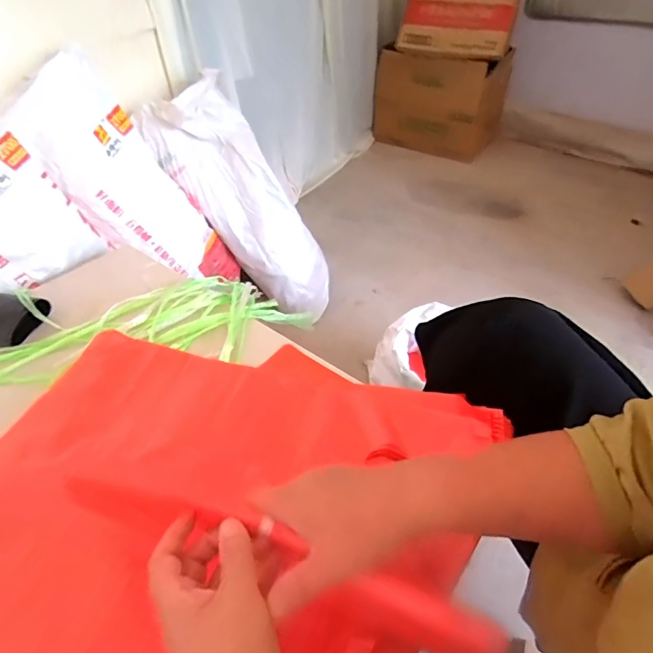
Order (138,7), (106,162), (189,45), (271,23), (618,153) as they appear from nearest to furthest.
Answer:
(106,162) < (138,7) < (189,45) < (271,23) < (618,153)

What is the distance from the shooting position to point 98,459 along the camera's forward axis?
48.0cm

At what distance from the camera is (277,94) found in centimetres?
171.6

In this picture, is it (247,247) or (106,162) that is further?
(247,247)

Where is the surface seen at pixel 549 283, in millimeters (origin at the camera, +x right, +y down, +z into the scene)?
(719, -139, 1392)

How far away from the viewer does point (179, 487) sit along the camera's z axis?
45.2 centimetres

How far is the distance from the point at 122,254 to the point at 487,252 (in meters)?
1.25

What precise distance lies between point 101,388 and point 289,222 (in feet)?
2.51

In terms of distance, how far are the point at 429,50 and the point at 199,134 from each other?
1.08 metres

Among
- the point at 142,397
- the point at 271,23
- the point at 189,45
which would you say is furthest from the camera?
the point at 271,23

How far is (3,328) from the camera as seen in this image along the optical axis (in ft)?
2.12

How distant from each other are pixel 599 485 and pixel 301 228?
1019 mm

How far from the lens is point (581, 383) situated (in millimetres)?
523

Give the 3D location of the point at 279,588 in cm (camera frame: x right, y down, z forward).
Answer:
(-3.2, 17.8, 29.3)

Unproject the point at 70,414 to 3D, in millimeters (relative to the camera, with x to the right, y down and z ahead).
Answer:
(-311, 107, 525)

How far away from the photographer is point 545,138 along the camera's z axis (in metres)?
1.90

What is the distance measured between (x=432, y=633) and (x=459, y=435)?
0.22m

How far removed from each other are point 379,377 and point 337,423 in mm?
419

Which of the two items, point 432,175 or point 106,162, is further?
point 432,175

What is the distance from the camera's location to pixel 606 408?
19.95 inches

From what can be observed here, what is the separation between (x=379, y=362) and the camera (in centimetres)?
92.9

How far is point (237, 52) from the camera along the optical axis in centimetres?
141.8
